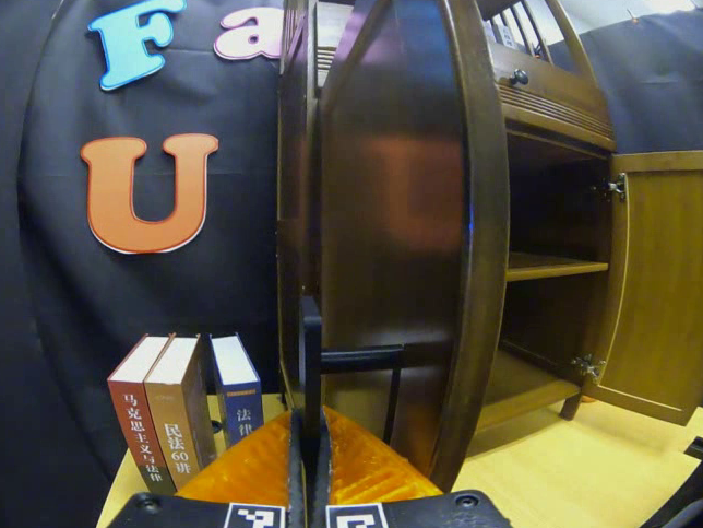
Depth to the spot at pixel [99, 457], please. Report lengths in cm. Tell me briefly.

The spot at pixel [99, 457] sits 62.7 cm from the camera.

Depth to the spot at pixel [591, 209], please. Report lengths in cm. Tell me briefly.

The spot at pixel [591, 209] sits 54.1 cm from the camera.

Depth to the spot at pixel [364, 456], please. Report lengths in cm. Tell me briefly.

The spot at pixel [364, 456] sits 9.6 cm from the camera.

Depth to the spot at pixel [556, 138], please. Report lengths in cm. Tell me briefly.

The spot at pixel [556, 138] sits 42.6 cm from the camera.

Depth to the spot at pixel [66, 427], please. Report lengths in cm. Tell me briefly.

The spot at pixel [66, 427] sits 54.0 cm from the camera.

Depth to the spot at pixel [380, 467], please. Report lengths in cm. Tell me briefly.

The spot at pixel [380, 467] sits 8.9 cm from the camera.

